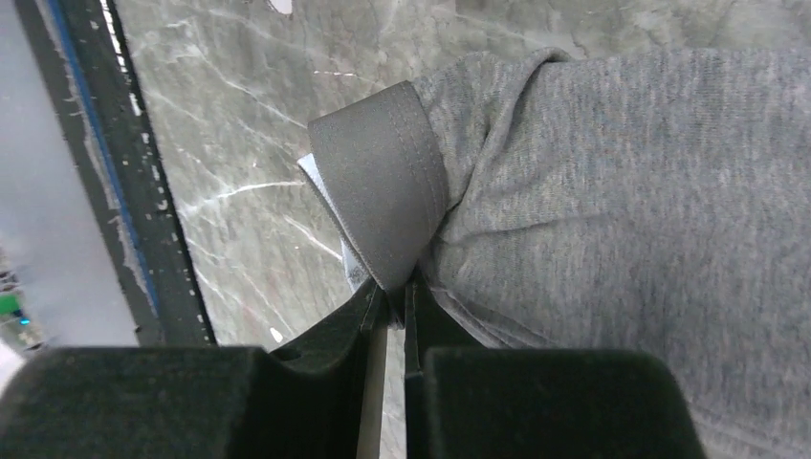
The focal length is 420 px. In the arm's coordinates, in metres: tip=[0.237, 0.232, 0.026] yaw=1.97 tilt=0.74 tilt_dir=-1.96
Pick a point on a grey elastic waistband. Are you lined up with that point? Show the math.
Grey elastic waistband: pixel (373, 141)
Going straight down, the gripper lands at: (423, 260)
Offset right in the picture ≈ 0.007 m (measured parallel to the ground, though from here the point appears left of the landing spot)
Offset up in the picture ≈ 0.052 m
Picture right, in the arm's axes = (cos(yaw), sin(yaw)) = (cos(1.97), sin(1.97)) = (-0.389, 0.921)
Picture up, in the arm's axes = (-sin(yaw), cos(yaw)) = (-0.921, -0.389)
Move = offset right × picture right + offset up × picture up = 0.007 × (-0.389, 0.921) + 0.052 × (-0.921, -0.389) = (-0.051, -0.014) m
Goal = tip + move = (0.237, 0.232) + (-0.051, -0.014) = (0.186, 0.218) m
Length of the move = √((-0.051)² + (-0.014)²) = 0.053 m
Lined up (within 0.02 m)? 0.053 ≥ 0.02, so no
